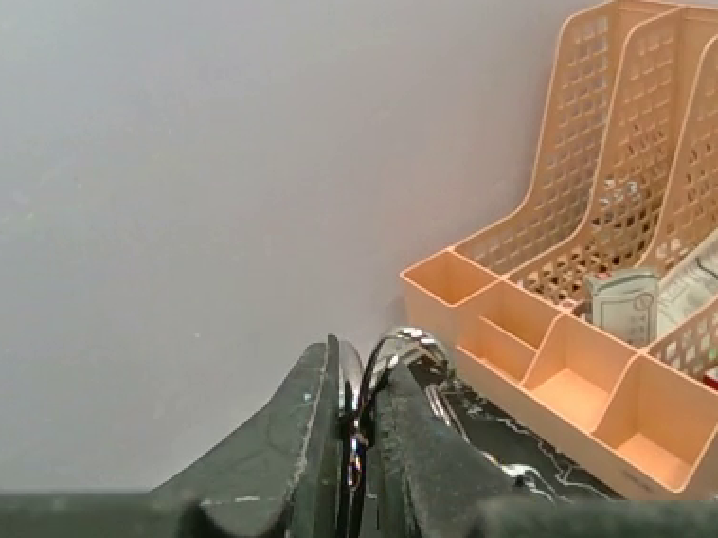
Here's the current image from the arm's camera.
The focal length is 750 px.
The depth of pixel 413,319 minus the depth of pixel 12,313 comes out to 20.5cm.
Measured from the camera, pixel 269,6 is 58.7cm away.
The camera's distance to pixel 502,120 is greater than its distance to pixel 266,243 by 11.3cm.
From the lens, pixel 143,99 is about 55.5cm away.
Measured from the camera, pixel 17,215 is 52.8cm away.
The real-world distance between pixel 143,99 and pixel 266,243 is approximately 16.7cm.
